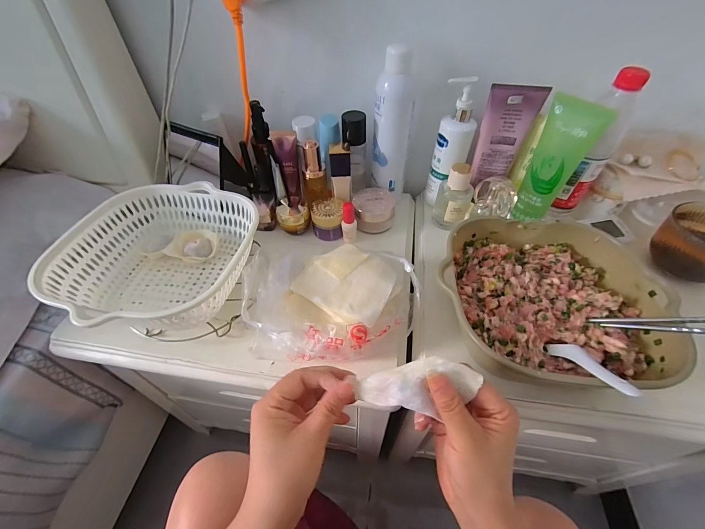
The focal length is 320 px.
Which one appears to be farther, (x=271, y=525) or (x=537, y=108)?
(x=537, y=108)

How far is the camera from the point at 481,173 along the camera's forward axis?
498 millimetres

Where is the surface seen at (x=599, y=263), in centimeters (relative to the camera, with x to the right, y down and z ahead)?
(32.1, -0.1, 41.2)

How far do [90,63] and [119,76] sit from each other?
3.2cm

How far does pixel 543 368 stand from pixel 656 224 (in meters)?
0.349

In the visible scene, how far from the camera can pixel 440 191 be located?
1.635 ft

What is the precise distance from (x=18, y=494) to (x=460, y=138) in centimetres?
76.5

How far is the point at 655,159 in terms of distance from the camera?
1.558ft

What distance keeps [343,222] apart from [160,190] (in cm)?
26.5

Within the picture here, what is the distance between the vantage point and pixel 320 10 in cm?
42.7

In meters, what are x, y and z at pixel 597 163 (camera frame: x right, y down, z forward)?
(0.343, -0.142, 0.445)

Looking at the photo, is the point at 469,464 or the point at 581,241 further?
the point at 581,241

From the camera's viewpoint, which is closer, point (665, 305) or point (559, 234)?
point (665, 305)

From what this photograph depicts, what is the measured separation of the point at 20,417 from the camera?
40.8cm

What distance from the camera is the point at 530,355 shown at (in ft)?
1.059

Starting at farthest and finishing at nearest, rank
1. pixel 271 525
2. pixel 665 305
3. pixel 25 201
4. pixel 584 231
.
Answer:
pixel 25 201 → pixel 584 231 → pixel 665 305 → pixel 271 525

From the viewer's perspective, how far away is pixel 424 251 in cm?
49.7

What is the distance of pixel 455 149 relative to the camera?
1.572ft

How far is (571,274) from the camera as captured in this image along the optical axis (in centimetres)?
40.3

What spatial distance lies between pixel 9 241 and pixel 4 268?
3.8 centimetres

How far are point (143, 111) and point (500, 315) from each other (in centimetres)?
60.6

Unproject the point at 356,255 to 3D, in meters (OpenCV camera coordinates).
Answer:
(0.005, -0.012, 0.396)

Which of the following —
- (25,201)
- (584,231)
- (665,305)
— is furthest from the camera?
(25,201)
